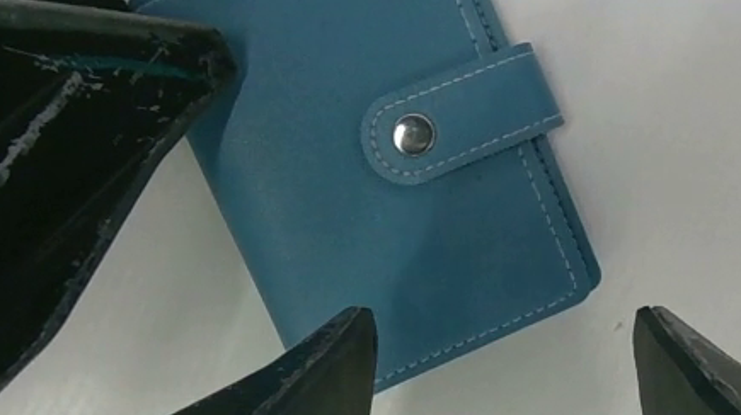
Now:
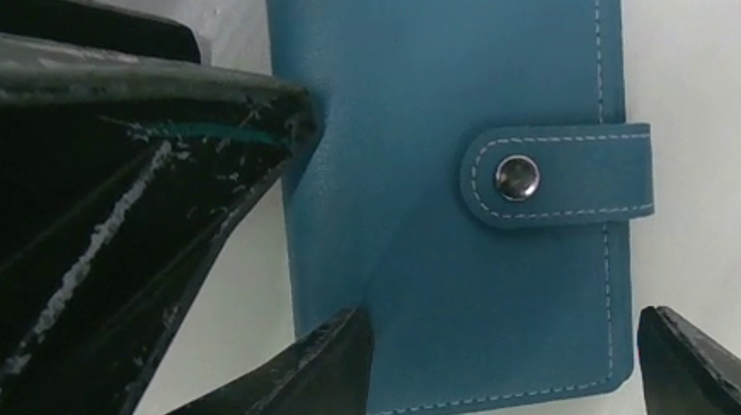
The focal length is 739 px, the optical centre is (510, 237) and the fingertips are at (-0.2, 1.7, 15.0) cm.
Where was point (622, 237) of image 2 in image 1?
[541, 154]
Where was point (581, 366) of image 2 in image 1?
[544, 286]
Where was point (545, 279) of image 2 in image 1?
[478, 216]
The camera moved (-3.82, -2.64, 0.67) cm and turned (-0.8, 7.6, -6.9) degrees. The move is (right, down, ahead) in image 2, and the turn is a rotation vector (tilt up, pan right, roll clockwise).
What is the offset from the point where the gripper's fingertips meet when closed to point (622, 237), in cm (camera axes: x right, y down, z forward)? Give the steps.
Match in image 1: (541, 154)
Lens distortion: small
Corrected for the turn = (541, 154) rotated by (0.8, -7.6, 6.9) degrees = (453, 142)
Parallax in x = 453 - 622 = -169 px
Pixels from centre = 453 - 510 = -57 px
Depth = (focal length × move right - pixels from centre × move ahead) / parallax = (739 × (-3.82) - (-57) × 0.67) / (-169) = (-2822.98 - (-38.19)) / (-169) = -2784.79 / (-169) = 16.5 cm
Right of the camera = (x - centre x) × depth / focal length = (622 - 510) × 16.5 / 739 = 2.5 cm
Down from the camera = (y - centre y) × depth / focal length = (237 - 237) × 16.5 / 739 = 0.0 cm
Offset = (right, down, depth) - fingertips = (2.5, 0.0, 16.5) - (-0.2, 1.7, 15.0) = (2.7, -1.7, 1.5) cm
Between the fingers? no
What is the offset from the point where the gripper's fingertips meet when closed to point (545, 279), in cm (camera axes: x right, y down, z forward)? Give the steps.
Match in image 1: (478, 216)
Lens distortion: small
Corrected for the turn = (478, 216) rotated by (0.8, -7.6, 6.9) degrees = (382, 196)
Parallax in x = 382 - 545 = -163 px
Pixels from centre = 382 - 510 = -128 px
Depth = (focal length × move right - pixels from centre × move ahead) / parallax = (739 × (-3.82) - (-128) × 0.67) / (-163) = (-2822.98 - (-85.76)) / (-163) = -2737.22 / (-163) = 16.8 cm
Right of the camera = (x - centre x) × depth / focal length = (545 - 510) × 16.8 / 739 = 0.8 cm
Down from the camera = (y - centre y) × depth / focal length = (279 - 237) × 16.8 / 739 = 1.0 cm
Offset = (right, down, depth) - fingertips = (0.8, 1.0, 16.8) - (-0.2, 1.7, 15.0) = (1.0, -0.7, 1.8) cm
Between the fingers? no
